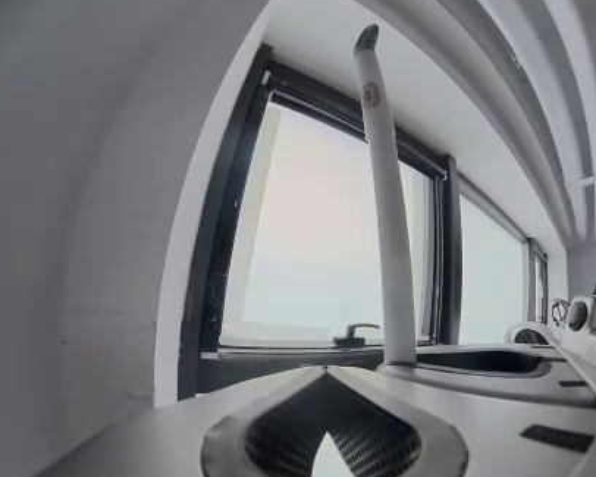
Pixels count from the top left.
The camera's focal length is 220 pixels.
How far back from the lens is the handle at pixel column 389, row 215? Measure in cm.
It's roughly 12.2 cm from the lens.

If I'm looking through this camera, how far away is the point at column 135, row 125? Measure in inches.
Maybe 6.9 in.

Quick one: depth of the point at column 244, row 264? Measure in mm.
Depth: 552 mm.

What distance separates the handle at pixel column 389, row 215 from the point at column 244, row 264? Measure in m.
Roughly 0.476 m.

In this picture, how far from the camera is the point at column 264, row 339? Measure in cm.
The camera is 53.6 cm from the point at column 264, row 339.

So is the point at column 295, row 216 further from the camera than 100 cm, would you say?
no

